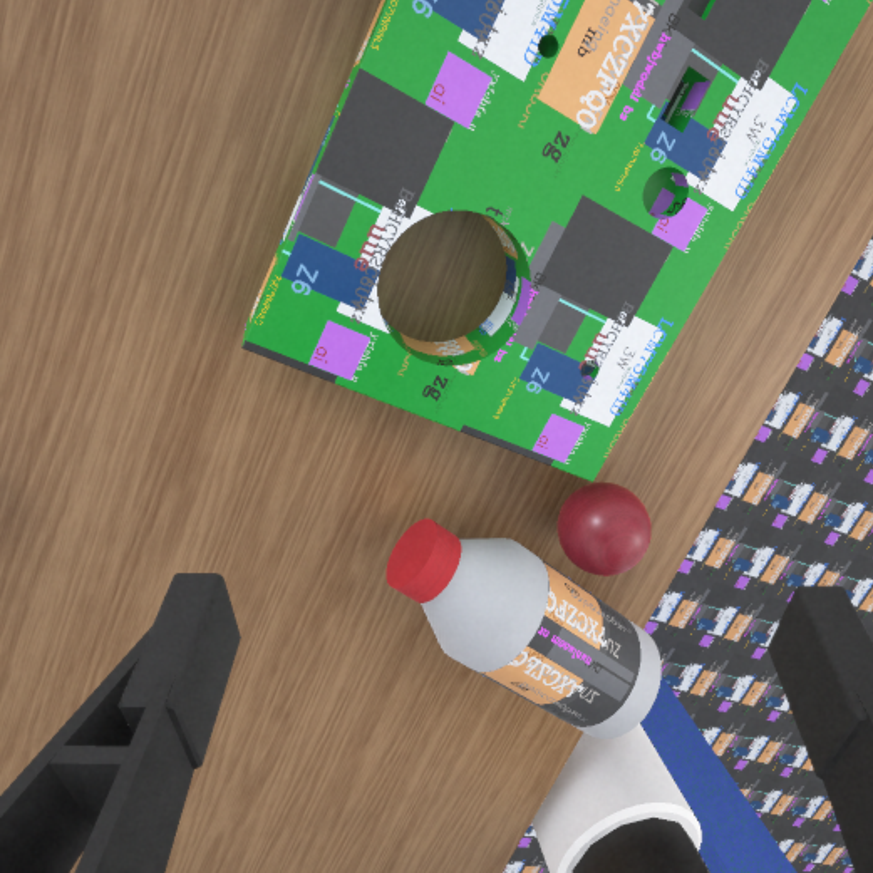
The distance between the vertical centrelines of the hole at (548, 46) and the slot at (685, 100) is 5.1 centimeters.
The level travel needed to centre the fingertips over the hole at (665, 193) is 11.3 centimeters.
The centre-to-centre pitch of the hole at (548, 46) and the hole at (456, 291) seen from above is 8.0 centimeters.
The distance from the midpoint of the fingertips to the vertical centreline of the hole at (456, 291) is 3.8 centimeters.
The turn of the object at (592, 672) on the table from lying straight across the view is 41 deg.
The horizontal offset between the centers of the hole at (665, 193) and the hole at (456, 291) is 8.1 centimeters.
